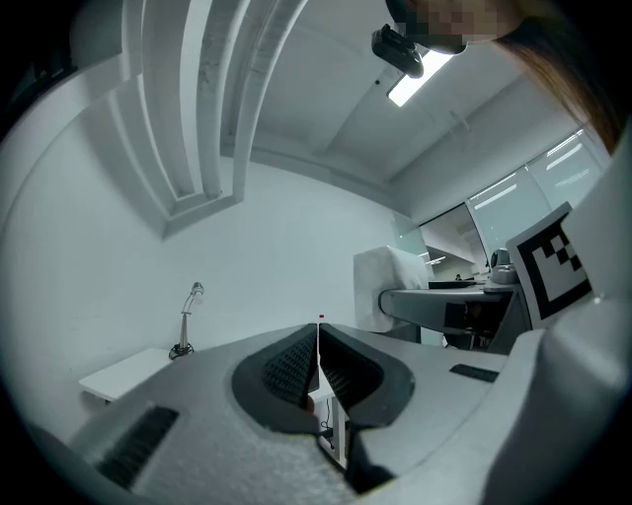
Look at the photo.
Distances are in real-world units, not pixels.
Operator: Report the point-to-point distance between the point at x=349, y=137 and the point at x=347, y=129.
Robot: roughly 15cm
Operator: Estimate the distance between the camera and the point at x=347, y=129.
Robot: roughly 193cm
Operator: For the log: distance between the point at x=364, y=214 and the point at x=209, y=219?
Robot: roughly 168cm
Operator: Need to know the nearer one: the point at x=373, y=336 or the point at x=209, y=219.
Robot: the point at x=373, y=336
Operator: Depth to the point at x=349, y=137, please.
Robot: roughly 206cm
